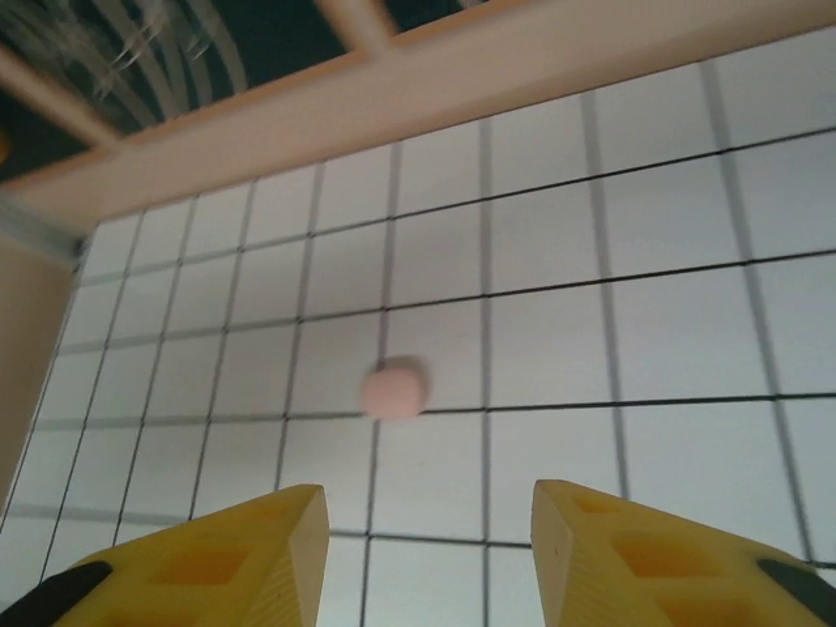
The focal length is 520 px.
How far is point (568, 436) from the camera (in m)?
0.384
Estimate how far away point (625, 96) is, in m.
0.466
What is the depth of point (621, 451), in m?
0.366
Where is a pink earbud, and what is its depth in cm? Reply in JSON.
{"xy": [393, 387], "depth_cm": 43.4}
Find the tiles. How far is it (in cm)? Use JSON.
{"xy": [562, 235], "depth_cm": 44.3}
